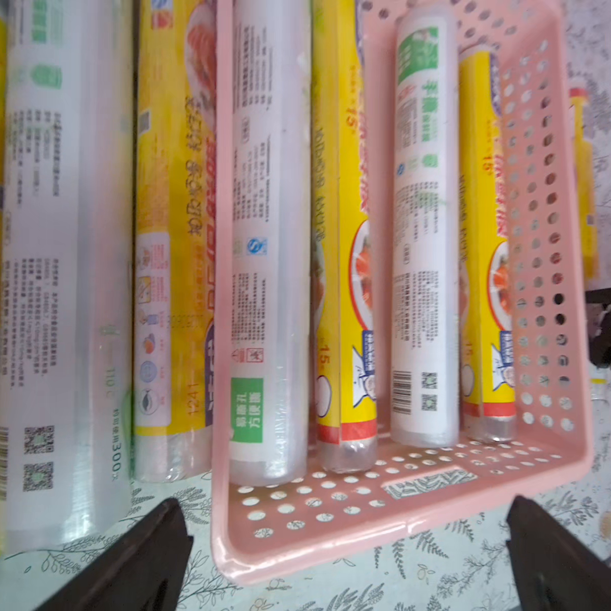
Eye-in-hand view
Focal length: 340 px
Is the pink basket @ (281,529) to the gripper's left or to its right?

left

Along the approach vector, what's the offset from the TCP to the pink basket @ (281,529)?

3.6 cm

